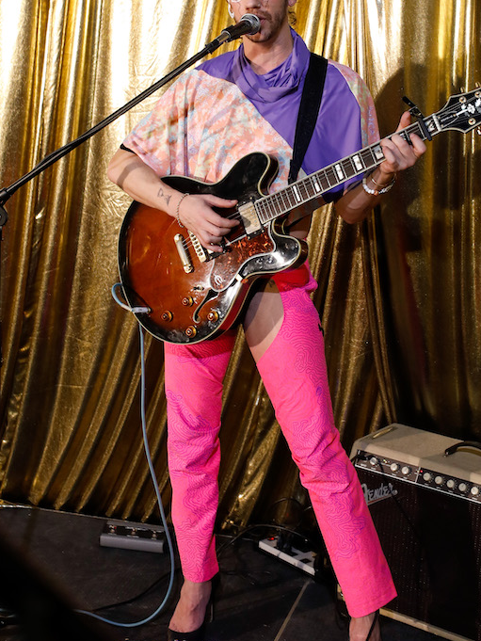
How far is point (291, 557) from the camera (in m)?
3.16
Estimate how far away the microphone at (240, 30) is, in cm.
253.3
